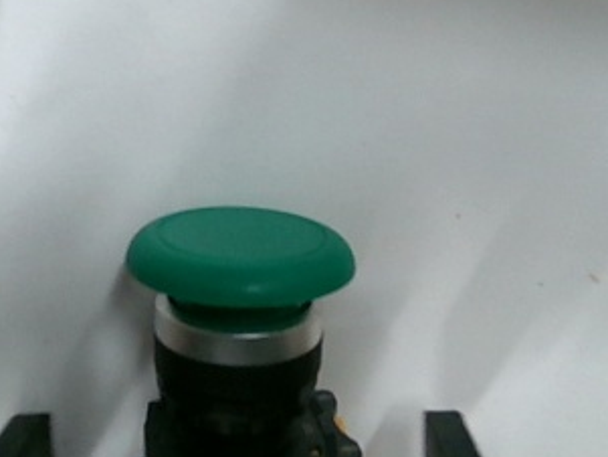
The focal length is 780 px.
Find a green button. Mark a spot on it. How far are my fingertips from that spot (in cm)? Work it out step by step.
Where the fingertips would meet: pixel (238, 439), depth ≈ 16.4 cm
Green button: pixel (233, 257), depth ≈ 12.6 cm
Ahead = object depth - fingertip depth = 12.6 - 16.4 = -3.8 cm
Right of the fingertips ≈ 0.2 cm
Down from the fingertips ≈ -4.3 cm
Total distance = √(ahead² + right² + down²) = √((-3.8)² + 0.2² + (-4.3)²) = 5.7 cm
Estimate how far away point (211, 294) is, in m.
0.123
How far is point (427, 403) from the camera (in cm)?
16.9
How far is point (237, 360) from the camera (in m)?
0.125
